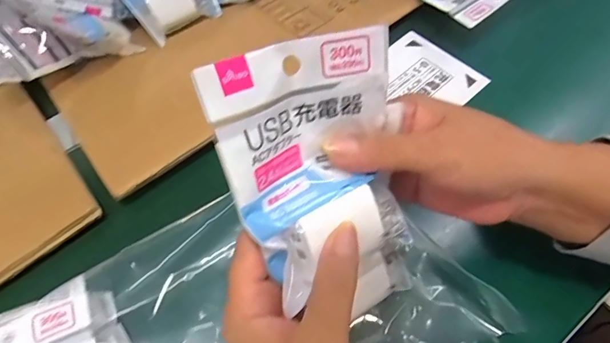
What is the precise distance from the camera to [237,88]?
18.1 cm

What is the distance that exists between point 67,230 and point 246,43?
254 millimetres

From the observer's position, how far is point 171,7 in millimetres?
439

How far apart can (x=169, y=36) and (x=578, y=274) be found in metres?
0.446

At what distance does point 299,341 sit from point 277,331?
0.015m

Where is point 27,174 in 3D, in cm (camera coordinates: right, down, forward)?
(-24.7, 0.2, 36.3)

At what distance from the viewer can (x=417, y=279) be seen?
31.4 centimetres

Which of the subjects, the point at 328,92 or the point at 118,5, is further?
the point at 118,5

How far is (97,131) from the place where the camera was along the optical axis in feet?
1.255

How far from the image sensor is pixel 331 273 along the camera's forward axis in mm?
190

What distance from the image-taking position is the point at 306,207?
8.05 inches

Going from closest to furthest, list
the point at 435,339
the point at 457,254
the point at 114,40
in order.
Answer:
the point at 435,339 < the point at 457,254 < the point at 114,40

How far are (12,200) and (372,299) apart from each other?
0.314m

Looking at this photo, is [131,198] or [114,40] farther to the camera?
[114,40]

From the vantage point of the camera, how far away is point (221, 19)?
1.523 feet

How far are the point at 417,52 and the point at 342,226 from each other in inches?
12.16

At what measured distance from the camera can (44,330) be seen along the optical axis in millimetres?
252

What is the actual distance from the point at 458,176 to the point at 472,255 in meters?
0.142

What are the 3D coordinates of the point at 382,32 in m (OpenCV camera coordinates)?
(0.037, -0.067, 0.197)

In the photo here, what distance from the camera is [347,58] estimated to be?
0.657 ft

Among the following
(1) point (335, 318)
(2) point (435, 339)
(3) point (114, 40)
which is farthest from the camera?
(3) point (114, 40)

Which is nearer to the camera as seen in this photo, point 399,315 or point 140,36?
point 399,315

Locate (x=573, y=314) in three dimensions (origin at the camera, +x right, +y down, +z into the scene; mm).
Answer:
(199, 106, 303)
